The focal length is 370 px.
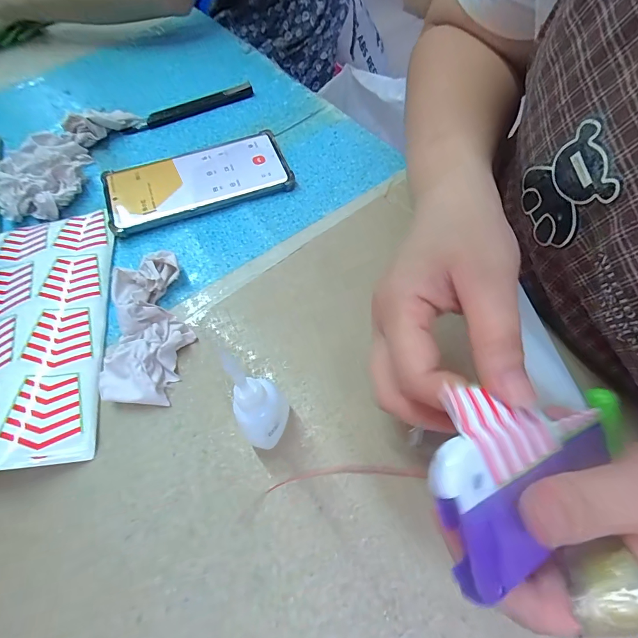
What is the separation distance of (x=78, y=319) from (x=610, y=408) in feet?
1.099

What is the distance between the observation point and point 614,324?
18.7cm

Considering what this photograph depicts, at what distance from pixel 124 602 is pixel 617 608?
223 mm

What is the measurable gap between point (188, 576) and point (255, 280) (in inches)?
7.81

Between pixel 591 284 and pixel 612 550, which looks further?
pixel 591 284

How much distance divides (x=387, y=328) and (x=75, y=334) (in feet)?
0.749

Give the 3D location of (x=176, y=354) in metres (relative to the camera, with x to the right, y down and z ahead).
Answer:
(-0.102, 0.025, 0.264)

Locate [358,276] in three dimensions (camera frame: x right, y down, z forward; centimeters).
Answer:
(3.2, -3.4, 29.8)

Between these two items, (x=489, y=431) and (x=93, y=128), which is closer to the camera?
(x=489, y=431)

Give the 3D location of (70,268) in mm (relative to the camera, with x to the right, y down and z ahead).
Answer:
(-201, -41, 299)

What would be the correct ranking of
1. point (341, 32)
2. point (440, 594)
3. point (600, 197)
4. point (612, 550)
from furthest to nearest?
point (341, 32) → point (440, 594) → point (600, 197) → point (612, 550)

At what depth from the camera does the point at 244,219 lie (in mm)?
335

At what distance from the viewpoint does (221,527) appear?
216 millimetres

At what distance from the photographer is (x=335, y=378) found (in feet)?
0.832

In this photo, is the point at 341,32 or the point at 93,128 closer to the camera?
the point at 93,128

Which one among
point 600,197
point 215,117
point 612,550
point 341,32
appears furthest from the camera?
point 341,32

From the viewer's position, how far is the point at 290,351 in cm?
26.8

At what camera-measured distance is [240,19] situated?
665mm

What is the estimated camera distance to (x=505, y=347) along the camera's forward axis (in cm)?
15.4

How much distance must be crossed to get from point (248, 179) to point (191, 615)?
322mm

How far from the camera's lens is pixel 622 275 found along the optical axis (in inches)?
6.69

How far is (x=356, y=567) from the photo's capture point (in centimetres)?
20.2

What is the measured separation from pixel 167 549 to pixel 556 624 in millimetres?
189
